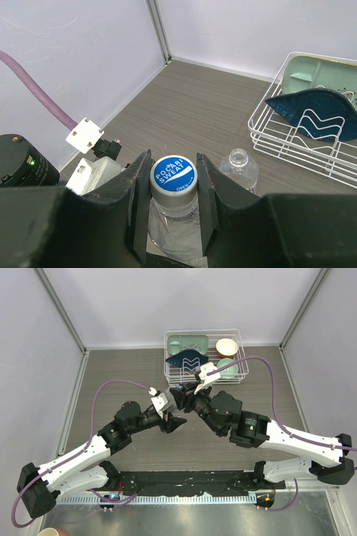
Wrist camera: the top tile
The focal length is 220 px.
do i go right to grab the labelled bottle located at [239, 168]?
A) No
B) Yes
B

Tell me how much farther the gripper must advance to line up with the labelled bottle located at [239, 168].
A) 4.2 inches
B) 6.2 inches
A

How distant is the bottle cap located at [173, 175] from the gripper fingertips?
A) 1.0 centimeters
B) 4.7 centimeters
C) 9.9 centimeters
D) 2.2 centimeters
D

